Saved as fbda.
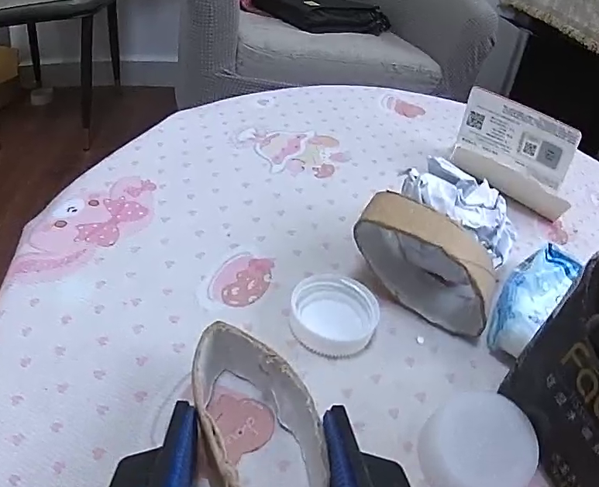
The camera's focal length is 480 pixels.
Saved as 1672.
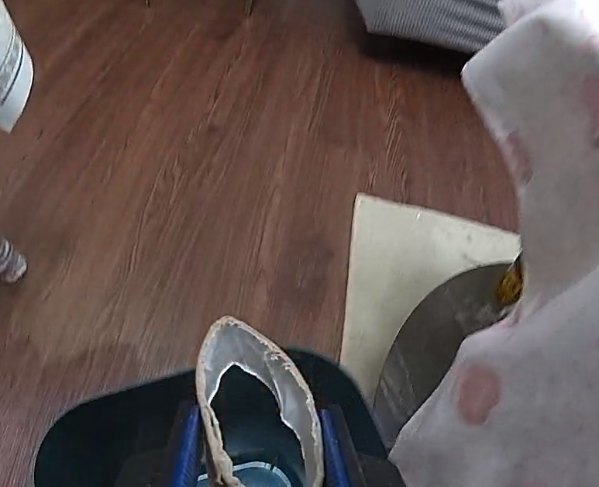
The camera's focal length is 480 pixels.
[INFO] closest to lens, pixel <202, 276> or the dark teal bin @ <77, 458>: the dark teal bin @ <77, 458>
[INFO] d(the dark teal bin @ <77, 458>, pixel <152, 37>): 105.5 centimetres
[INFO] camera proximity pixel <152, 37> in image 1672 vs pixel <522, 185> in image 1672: pixel <522, 185> in image 1672
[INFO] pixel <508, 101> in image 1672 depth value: 22.8 centimetres
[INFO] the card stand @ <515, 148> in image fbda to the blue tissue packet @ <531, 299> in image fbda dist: 13.8 centimetres
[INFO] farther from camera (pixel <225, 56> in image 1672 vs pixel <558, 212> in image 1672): pixel <225, 56> in image 1672
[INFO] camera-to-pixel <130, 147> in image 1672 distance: 81.5 centimetres
